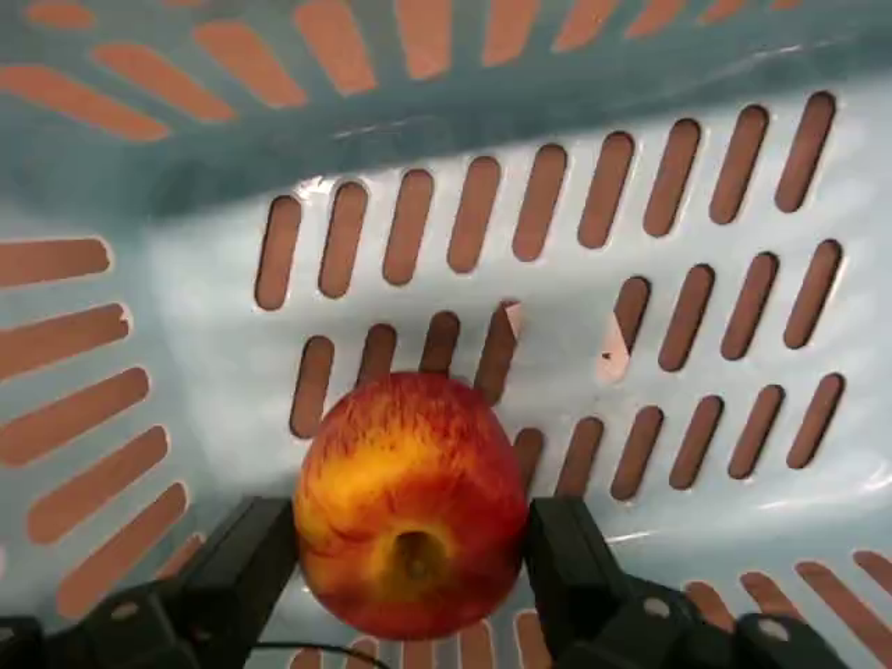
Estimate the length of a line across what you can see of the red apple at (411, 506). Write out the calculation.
Real size ≈ 5.8 cm
Edges: (294, 506), (526, 506)
Size in the image = 526 − 294 = 232 px
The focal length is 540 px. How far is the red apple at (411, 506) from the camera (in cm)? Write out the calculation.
Distance from the camera = focal length × real size / size in the image = 540 × 5.8 / 232 = 13.5 cm
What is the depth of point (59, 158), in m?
0.131
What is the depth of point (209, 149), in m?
0.160
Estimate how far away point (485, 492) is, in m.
0.129
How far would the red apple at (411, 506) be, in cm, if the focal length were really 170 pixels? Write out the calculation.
Distance from the camera = focal length × real size / size in the image = 170 × 5.8 / 232 = 4.2 cm
